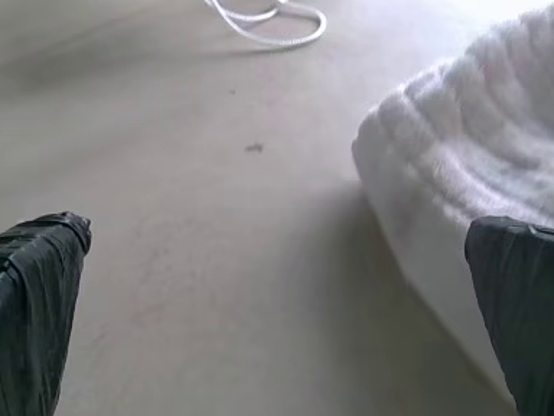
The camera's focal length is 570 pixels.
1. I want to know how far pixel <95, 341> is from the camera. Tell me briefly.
The camera sees pixel <95, 341> at a depth of 0.194 m.
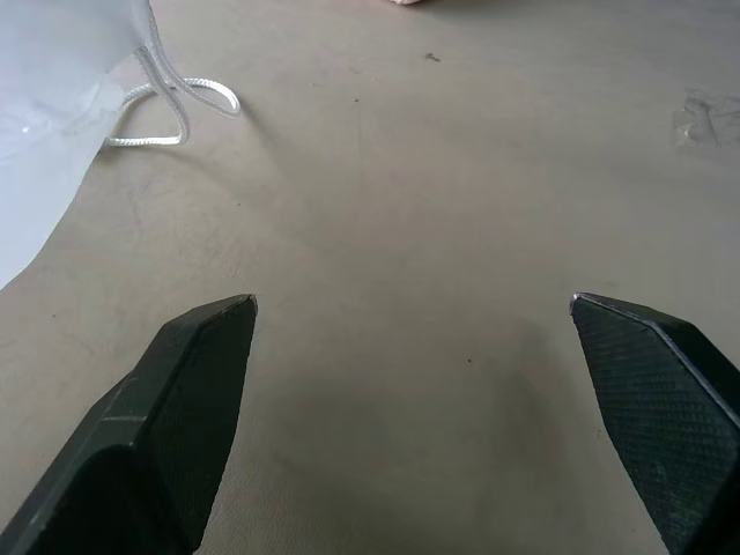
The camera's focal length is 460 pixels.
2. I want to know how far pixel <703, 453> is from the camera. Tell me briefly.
The camera sees pixel <703, 453> at a depth of 0.061 m.
